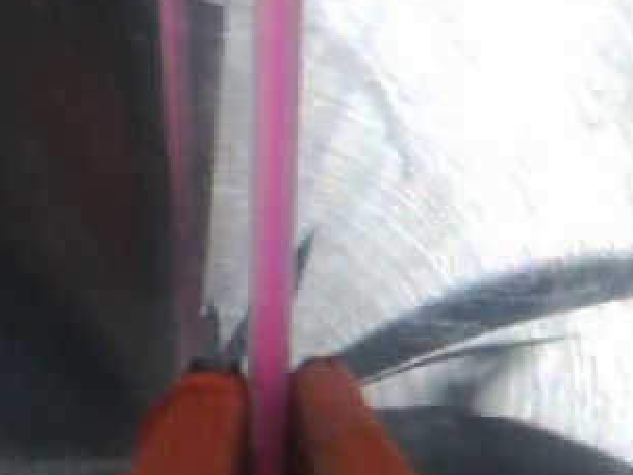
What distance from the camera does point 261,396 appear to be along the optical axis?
10.5 cm

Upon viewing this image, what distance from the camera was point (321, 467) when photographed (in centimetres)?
9.1

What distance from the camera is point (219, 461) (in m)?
0.091

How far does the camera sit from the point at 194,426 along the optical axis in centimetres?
9.8
